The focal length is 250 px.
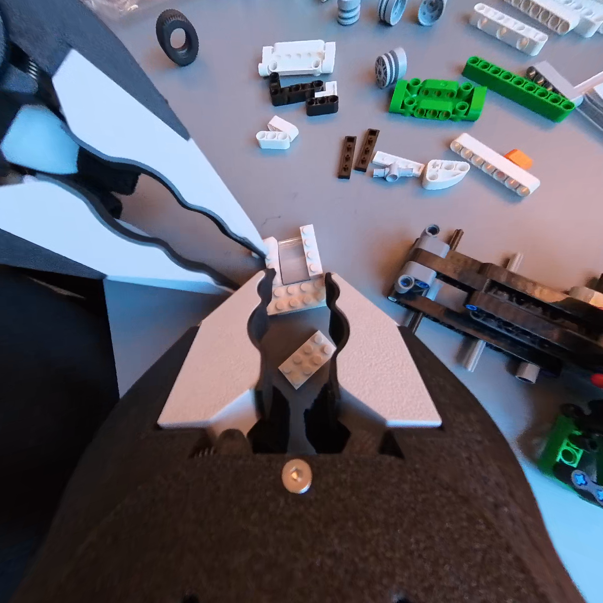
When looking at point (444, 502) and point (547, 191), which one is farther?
point (547, 191)

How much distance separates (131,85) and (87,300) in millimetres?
149

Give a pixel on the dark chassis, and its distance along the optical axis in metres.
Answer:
(483, 306), 0.118 metres

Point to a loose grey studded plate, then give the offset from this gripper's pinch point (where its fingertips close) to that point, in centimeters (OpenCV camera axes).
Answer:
[307,362], offset (0.4, 4.9, -0.9)

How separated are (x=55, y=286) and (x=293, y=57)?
240mm

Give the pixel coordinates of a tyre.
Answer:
[177,36]

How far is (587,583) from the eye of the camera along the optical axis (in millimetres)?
107

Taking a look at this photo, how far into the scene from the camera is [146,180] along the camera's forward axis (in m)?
0.194

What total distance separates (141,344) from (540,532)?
18.8 centimetres

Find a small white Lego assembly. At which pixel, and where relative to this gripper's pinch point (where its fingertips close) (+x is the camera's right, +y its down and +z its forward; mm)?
[295, 270], offset (-3, -3, 1)

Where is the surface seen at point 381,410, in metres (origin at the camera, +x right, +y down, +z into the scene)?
(0.021, 0.028, 0.065)

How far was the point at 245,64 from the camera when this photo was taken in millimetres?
207

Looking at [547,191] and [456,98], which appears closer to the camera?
[547,191]

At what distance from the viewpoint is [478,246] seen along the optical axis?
148 millimetres

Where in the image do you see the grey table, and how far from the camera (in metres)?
(326, 202), 0.168 metres

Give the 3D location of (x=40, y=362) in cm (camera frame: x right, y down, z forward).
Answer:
(-15.8, 3.7, 15.4)

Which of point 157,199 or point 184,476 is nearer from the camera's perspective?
point 184,476

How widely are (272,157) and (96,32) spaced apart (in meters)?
0.109

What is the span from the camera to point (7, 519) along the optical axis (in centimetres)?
12.3

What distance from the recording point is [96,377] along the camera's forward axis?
162mm

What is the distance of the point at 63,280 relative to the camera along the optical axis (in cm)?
18.1

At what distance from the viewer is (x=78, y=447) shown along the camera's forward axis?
0.481 feet
